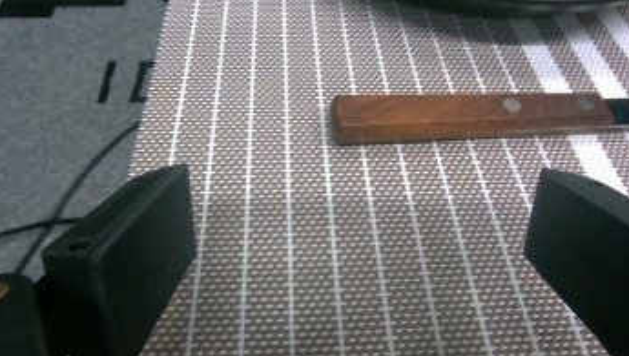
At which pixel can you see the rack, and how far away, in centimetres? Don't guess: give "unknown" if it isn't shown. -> unknown
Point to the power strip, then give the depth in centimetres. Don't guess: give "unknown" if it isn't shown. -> unknown
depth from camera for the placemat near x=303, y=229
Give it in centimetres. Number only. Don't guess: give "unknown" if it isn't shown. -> 12.3
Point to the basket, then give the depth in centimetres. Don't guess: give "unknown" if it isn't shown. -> unknown
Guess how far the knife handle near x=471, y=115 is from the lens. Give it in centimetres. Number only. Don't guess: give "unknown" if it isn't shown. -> 13.3
